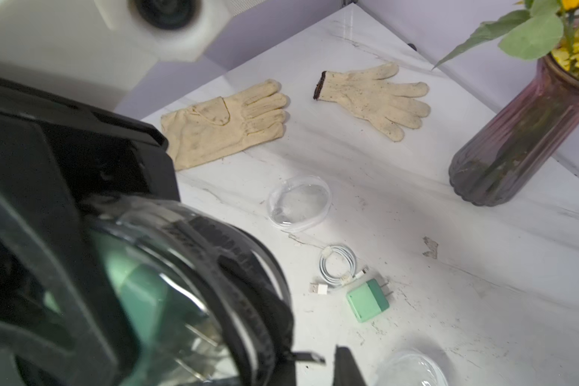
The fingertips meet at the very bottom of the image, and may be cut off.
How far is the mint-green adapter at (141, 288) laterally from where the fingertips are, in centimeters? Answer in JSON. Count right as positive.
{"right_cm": -5.0}
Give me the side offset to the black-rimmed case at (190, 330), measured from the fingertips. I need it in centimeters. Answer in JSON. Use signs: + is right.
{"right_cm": -3.6}
